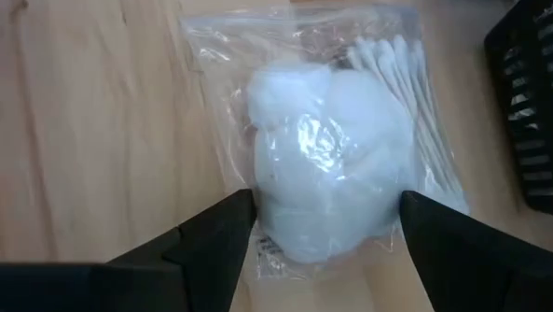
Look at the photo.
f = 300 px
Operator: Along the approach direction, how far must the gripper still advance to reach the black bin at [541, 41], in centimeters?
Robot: 3.7
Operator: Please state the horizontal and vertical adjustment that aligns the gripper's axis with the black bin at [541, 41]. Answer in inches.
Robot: 3.6 to the right, then 2.1 up
